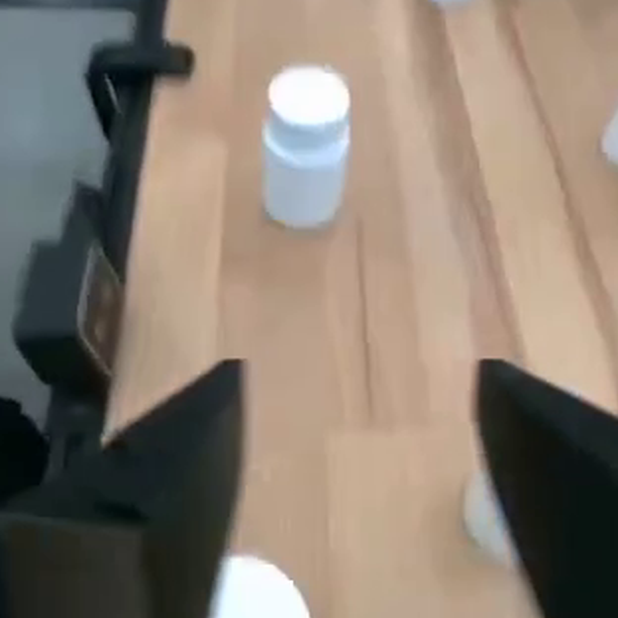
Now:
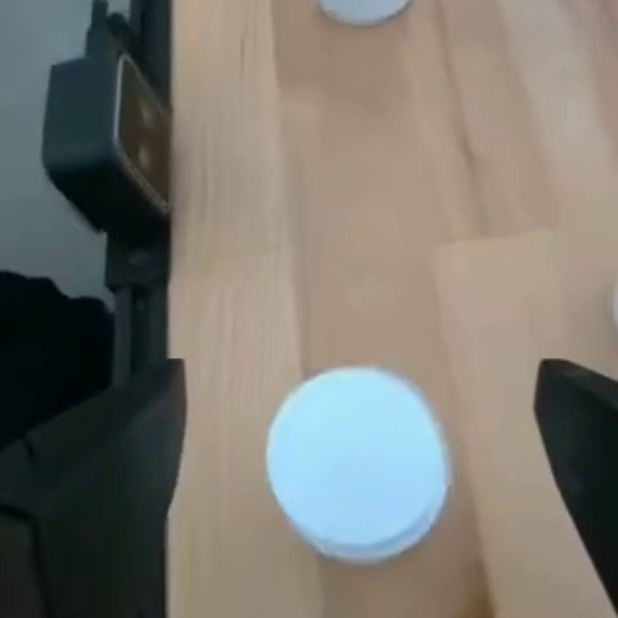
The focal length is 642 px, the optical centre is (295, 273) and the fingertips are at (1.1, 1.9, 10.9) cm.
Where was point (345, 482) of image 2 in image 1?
out of view
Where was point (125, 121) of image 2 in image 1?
[89, 304]
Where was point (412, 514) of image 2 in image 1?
out of view
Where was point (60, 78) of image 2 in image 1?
[40, 257]
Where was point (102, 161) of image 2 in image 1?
[64, 337]
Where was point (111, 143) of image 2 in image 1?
[75, 324]
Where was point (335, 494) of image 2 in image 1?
out of view
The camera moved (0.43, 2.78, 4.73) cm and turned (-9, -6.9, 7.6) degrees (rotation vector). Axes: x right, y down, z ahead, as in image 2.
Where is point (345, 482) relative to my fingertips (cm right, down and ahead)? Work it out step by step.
Match in image 1: out of view, so can't triangulate
Depth by eye ≈ 12.2 cm
Right of the camera = (x − centre x) × depth / focal length = (345 − 295) × 12.2 / 642 = 1.0 cm
Down from the camera = (y − centre y) × depth / focal length = (482 − 273) × 12.2 / 642 = 4.0 cm
Offset = (right, down, depth) − fingertips = (1.0, 4.0, 12.2) − (1.1, 1.9, 10.9) = (-0.1, 2.1, 1.3) cm
Between the fingers? no
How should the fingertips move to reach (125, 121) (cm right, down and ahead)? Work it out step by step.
Match in image 1: (89, 304)
Lens distortion: small
Without the rotation = (89, 304) rotated by (9, 6.9, -7.6) degrees = (170, 225)
Shift in y = 225 − 121 = 104 px
Pixels from centre = 225 − 273 = -48 px
Depth = (focal length × move down − pixels from centre × move ahead) / shift = (642 × 2.78 − (-48) × 4.73) / 104 = (1784.76 − (-227.04)) / 104 = 2011.8 / 104 = 19.3 cm
Right of the camera = (x − centre x) × depth / focal length = (125 − 295) × 19.3 / 642 = -5.1 cm
Down from the camera = (y − centre y) × depth / focal length = (121 − 273) × 19.3 / 642 = -4.6 cm
Offset = (right, down, depth) − fingertips = (-5.1, -4.6, 19.3) − (1.1, 1.9, 10.9) = (-6.2, -6.5, 8.4) cm
Between the fingers? no
